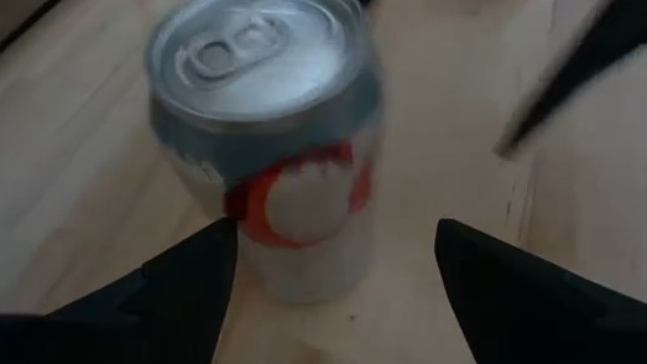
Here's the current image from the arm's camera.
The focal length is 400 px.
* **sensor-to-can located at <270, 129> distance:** 3.5 in.
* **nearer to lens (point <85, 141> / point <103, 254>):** Point <103, 254>.
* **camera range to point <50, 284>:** 7.6 in.
